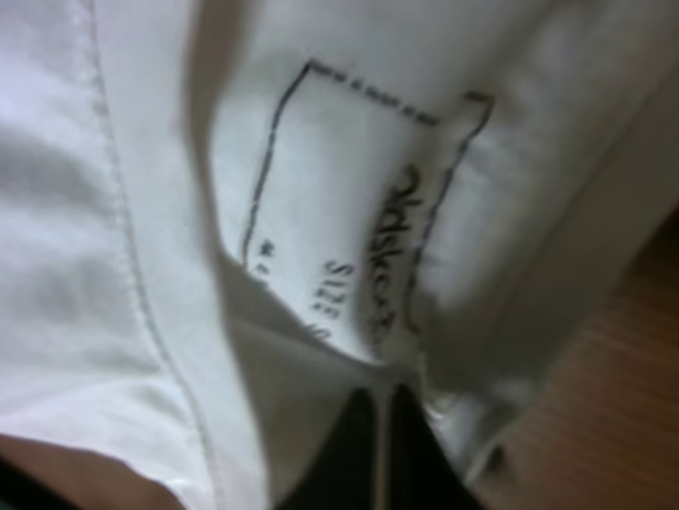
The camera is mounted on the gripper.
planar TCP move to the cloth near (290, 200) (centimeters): left by 2.0, then up by 4.0
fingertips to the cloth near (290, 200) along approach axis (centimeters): 2.5
